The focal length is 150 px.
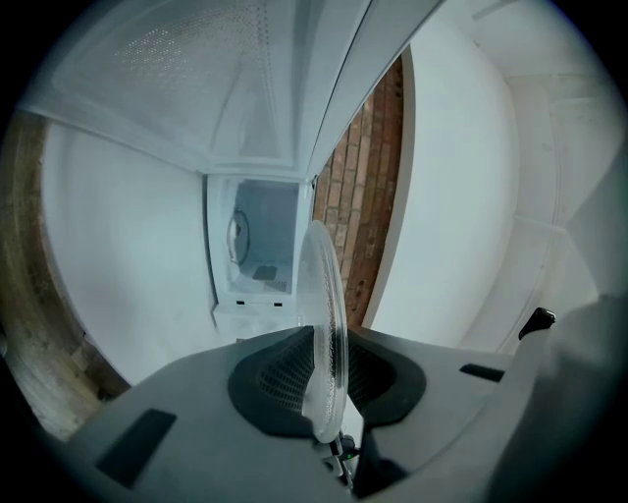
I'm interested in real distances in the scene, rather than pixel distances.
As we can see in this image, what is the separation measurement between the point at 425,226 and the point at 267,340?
0.811m

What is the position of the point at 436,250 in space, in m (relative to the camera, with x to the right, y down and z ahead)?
(0.656, -0.001, 0.698)

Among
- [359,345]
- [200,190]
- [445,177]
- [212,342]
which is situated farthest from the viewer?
[445,177]

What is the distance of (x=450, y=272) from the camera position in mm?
791

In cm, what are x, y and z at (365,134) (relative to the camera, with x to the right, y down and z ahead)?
(22.9, -55.9, 59.0)

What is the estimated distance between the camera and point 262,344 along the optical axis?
73 mm

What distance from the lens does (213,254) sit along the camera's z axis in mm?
335

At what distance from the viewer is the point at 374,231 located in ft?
2.445

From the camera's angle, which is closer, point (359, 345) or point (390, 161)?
point (359, 345)

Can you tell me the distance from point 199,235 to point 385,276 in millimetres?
768

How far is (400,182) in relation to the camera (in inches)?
23.69

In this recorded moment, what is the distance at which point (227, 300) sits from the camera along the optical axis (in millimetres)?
355

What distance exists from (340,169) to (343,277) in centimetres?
54.6

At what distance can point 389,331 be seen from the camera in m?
0.832

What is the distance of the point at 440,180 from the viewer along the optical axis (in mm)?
577

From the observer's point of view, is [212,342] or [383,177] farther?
[383,177]

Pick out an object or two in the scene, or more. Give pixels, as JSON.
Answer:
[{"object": "plate", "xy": [325, 295]}]

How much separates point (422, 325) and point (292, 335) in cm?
125.7
